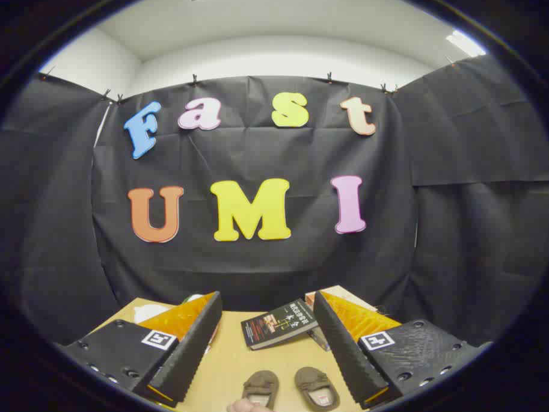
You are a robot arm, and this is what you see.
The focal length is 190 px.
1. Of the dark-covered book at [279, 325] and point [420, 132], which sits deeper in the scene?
point [420, 132]
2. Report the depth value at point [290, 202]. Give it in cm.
88.9 centimetres
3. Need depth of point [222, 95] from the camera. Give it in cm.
90.7 centimetres
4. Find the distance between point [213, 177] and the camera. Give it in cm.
87.2 centimetres
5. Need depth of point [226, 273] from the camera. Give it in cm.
83.8 centimetres
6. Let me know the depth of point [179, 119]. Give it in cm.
86.9 centimetres
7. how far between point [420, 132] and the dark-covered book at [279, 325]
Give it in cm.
132.1 centimetres
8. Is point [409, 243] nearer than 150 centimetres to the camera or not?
yes
